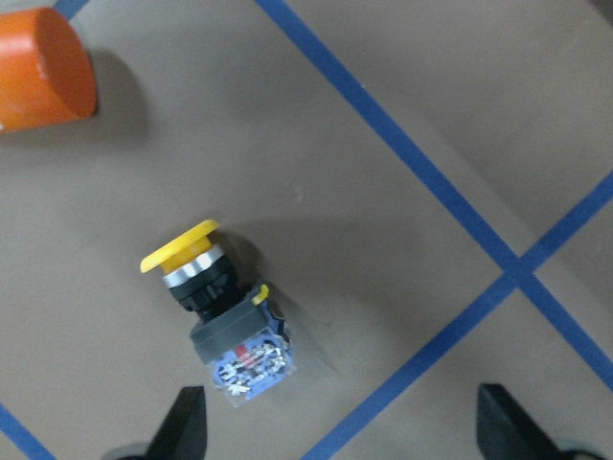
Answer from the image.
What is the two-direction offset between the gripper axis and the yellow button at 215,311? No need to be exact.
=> 52 mm left, 20 mm up
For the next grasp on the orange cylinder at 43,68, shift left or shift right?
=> Left
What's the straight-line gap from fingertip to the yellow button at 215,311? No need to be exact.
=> 64 mm
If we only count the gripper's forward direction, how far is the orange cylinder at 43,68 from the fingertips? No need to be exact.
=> 21 mm
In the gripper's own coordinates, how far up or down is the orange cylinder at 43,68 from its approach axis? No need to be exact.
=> 119 mm up
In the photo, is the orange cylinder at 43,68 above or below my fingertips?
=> Above
